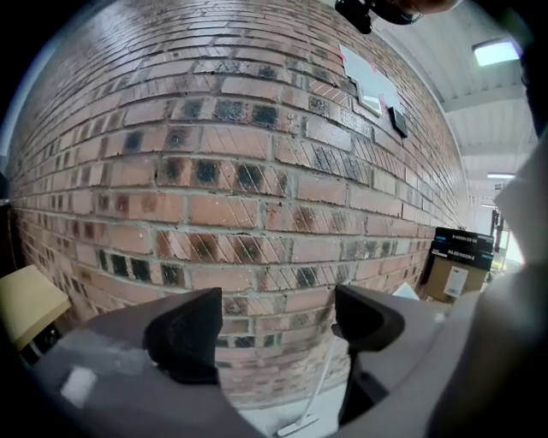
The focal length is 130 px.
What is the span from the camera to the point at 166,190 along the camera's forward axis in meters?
0.17

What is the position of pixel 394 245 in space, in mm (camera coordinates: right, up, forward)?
(364, -70, 328)

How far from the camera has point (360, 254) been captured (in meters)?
0.29

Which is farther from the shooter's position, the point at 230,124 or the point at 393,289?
the point at 393,289

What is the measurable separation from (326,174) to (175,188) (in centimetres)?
26.8

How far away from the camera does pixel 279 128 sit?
19.9 centimetres

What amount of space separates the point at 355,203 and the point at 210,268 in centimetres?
31.8

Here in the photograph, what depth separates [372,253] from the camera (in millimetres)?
299

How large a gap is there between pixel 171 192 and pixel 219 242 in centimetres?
11.5

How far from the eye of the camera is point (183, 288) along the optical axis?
19.2 cm

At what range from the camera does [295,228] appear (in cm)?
23.2

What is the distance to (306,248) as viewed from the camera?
244 mm

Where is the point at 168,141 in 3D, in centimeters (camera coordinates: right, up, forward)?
(-18.4, 13.7, 15.6)

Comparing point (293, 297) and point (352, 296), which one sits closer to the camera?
point (352, 296)

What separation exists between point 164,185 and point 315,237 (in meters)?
0.28

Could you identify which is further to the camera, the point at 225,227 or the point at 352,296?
the point at 225,227

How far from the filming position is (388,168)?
10.99 inches
